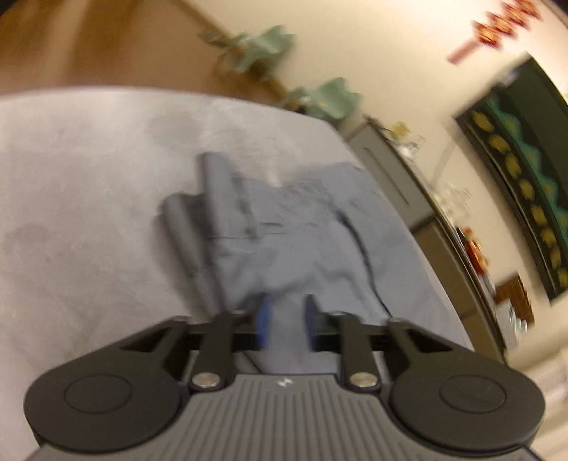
farther from lens, the spot at pixel x=475, y=93 or the spot at pixel x=160, y=106:
spot at pixel x=475, y=93
farthest of the spot at pixel x=442, y=254 and the spot at pixel x=241, y=148:
spot at pixel x=442, y=254
measured distance the spot at pixel x=160, y=106 to the spot at pixel x=369, y=153 (m):
1.3
lens-to-spot at pixel x=384, y=127 distance (m):
1.4
depth of the spot at pixel x=440, y=239 (m):
1.2
true distance the spot at pixel x=241, y=148 to the spot at pixel x=475, y=93 (m):
1.7
estimated depth of the spot at pixel x=369, y=153 (m):
1.3
